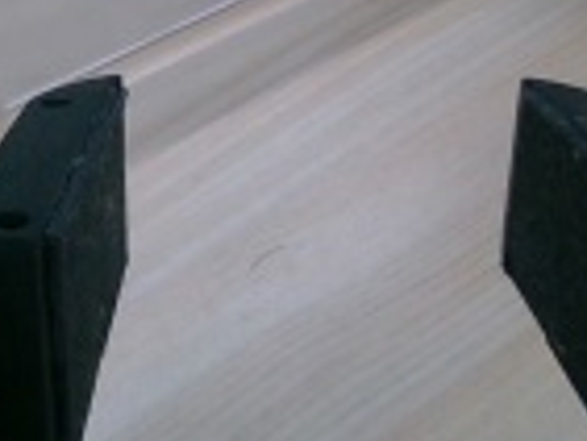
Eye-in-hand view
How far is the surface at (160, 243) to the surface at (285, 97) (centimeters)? 5.2 centimeters.
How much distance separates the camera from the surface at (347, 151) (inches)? 8.5 inches.
